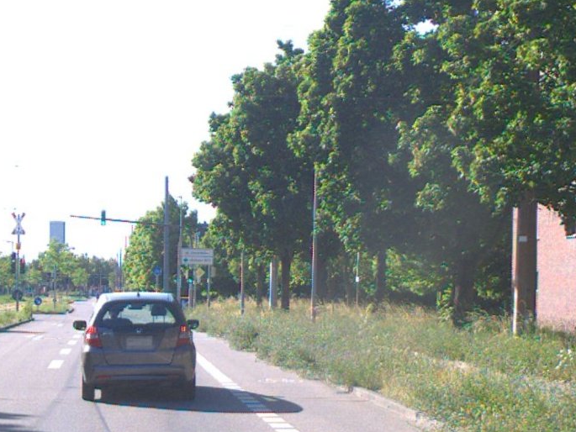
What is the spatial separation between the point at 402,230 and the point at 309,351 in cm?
1281

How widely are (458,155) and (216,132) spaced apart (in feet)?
117

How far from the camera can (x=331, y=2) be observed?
1448 inches

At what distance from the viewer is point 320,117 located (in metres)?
37.9

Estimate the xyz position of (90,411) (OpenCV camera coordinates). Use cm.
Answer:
(-259, 245, 1764)

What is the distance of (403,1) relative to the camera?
3598 cm

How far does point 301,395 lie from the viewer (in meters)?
20.3

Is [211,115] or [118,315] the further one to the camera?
[211,115]

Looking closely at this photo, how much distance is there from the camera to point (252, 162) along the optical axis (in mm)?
58406

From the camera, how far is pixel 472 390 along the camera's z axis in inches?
612

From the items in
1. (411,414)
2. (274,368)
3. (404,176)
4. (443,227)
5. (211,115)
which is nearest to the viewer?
(411,414)

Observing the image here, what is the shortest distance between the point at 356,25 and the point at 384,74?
163 centimetres

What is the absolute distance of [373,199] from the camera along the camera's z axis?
126 ft

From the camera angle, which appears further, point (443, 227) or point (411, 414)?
point (443, 227)

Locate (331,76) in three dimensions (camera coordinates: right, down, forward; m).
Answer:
(1.13, -3.51, 36.22)

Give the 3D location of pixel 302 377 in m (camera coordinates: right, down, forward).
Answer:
(0.25, 2.74, 24.07)

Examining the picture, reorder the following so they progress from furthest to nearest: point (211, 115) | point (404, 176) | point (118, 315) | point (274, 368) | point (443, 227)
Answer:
point (211, 115) → point (443, 227) → point (404, 176) → point (274, 368) → point (118, 315)

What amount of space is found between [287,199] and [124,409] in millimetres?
39201

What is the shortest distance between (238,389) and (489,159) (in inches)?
261

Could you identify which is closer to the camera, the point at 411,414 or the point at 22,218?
the point at 411,414

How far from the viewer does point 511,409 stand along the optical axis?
41.2ft

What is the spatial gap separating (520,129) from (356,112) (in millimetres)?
13825

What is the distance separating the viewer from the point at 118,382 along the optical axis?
61.1ft
